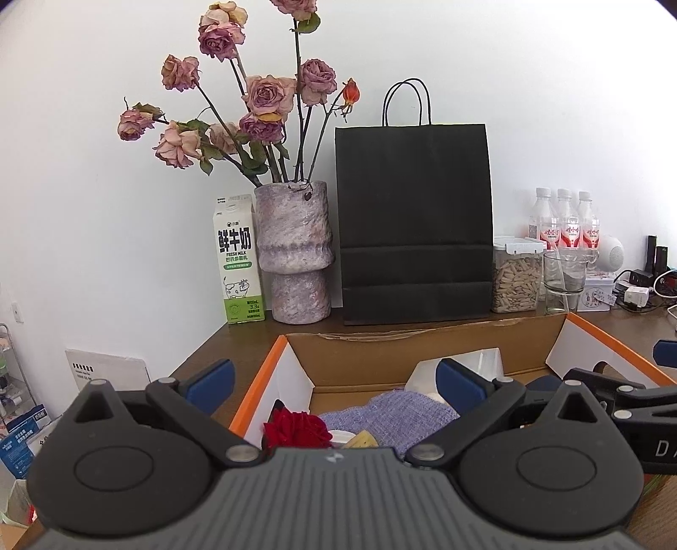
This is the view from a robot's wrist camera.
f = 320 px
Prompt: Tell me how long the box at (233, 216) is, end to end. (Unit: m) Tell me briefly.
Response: 0.232 meters or so.

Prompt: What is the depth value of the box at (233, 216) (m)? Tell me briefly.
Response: 0.532 meters.

